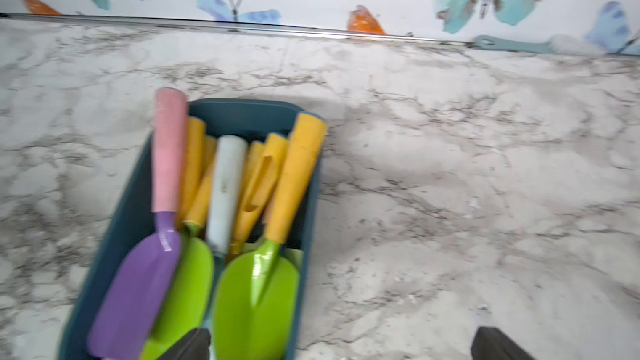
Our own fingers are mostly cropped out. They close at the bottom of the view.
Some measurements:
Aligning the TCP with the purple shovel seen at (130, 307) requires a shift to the left.
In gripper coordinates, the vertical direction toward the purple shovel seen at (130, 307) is down.
